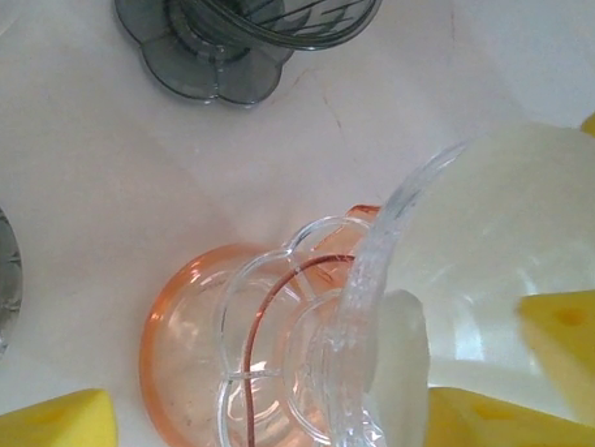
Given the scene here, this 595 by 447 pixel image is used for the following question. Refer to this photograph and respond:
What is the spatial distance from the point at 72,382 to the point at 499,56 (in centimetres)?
35.6

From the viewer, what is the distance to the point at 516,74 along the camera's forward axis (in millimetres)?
393

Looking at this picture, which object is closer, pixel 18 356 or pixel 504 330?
pixel 504 330

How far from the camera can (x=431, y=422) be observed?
9.1cm

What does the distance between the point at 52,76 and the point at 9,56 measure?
19 mm

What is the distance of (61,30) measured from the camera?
229mm

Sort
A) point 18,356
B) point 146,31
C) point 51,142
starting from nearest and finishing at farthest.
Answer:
1. point 18,356
2. point 51,142
3. point 146,31

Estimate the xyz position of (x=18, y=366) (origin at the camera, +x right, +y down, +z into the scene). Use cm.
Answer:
(-11.2, 5.8, 19.7)

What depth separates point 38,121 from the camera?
0.713 feet

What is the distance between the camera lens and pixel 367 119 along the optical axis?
0.31m

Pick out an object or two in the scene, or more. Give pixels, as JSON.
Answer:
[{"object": "clear glass dripper", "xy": [363, 343]}, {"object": "white filter", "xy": [533, 237]}]

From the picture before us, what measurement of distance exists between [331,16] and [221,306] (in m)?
0.14

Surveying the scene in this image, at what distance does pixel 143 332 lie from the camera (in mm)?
224

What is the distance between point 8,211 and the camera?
205mm

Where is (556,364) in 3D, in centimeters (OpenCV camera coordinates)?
(4.8, 2.6, 9.9)

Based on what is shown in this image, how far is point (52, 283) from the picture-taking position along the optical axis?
0.686 ft

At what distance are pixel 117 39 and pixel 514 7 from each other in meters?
0.31
